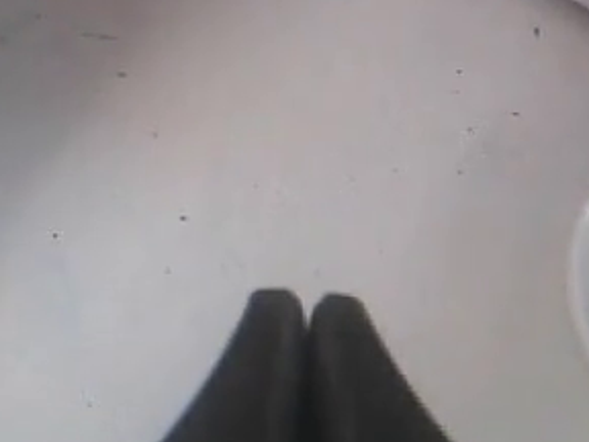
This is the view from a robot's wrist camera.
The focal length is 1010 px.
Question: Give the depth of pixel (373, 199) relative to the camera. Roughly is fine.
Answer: 41cm

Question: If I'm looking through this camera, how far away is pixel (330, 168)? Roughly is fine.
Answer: 42cm

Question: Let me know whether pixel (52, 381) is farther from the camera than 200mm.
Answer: yes

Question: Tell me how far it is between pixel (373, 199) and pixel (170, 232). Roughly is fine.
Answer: 8cm

